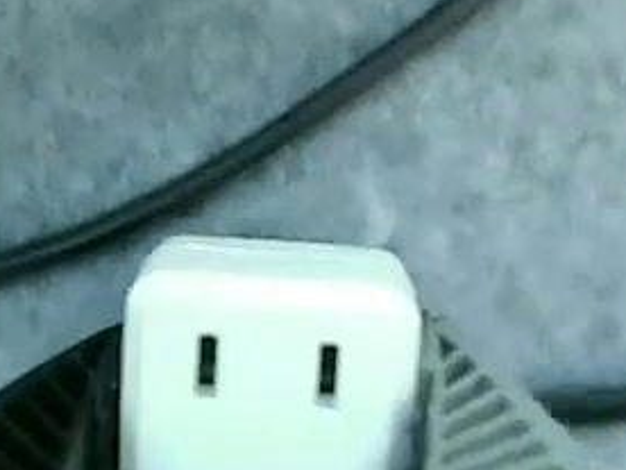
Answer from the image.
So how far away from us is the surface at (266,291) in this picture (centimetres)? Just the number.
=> 10.4
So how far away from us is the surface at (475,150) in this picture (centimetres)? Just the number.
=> 12.3
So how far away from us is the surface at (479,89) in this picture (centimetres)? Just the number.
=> 12.1
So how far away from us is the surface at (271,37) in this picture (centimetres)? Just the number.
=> 11.9
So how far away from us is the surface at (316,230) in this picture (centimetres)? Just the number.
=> 12.3
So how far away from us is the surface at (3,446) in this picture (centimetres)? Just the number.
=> 10.1
